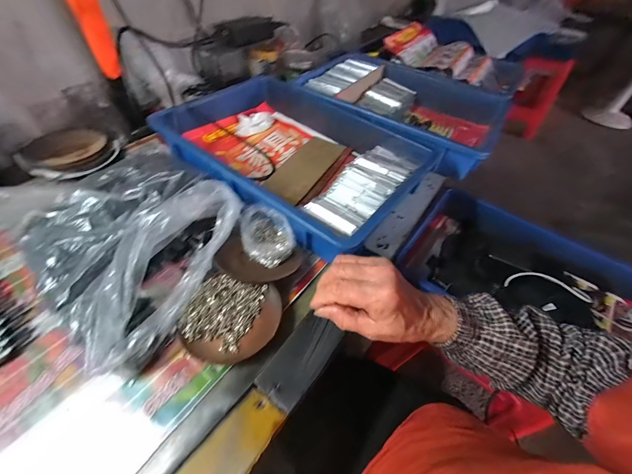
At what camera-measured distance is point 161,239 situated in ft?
1.182

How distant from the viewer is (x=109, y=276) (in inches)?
11.91

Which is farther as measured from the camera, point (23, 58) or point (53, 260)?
point (23, 58)

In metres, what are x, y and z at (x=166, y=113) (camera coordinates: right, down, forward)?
(-0.256, -0.212, 0.469)

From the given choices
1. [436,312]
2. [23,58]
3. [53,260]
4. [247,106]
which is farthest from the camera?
[247,106]

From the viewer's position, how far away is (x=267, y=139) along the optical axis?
0.576 meters

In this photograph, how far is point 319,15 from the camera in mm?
864

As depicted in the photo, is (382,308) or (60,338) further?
(60,338)

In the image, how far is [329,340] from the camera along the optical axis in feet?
1.023

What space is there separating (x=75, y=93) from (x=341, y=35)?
30.44 inches

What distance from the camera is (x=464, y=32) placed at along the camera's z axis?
1049 millimetres

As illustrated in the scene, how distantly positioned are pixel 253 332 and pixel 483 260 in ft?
1.582

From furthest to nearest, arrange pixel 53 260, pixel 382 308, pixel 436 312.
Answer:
pixel 53 260 > pixel 436 312 > pixel 382 308

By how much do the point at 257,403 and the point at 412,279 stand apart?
31.7cm

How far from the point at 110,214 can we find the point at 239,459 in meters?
0.362

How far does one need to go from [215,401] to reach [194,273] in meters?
0.139

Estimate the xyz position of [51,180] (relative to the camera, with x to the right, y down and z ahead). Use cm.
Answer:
(-42.8, -9.1, 44.1)

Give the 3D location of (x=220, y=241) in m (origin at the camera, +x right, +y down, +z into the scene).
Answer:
(-0.123, 0.006, 0.352)

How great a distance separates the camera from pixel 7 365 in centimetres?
28.4

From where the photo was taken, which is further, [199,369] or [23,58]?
[23,58]

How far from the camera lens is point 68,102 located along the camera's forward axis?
486mm

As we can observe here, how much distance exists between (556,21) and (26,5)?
1.696 metres

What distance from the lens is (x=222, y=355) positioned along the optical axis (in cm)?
28.8
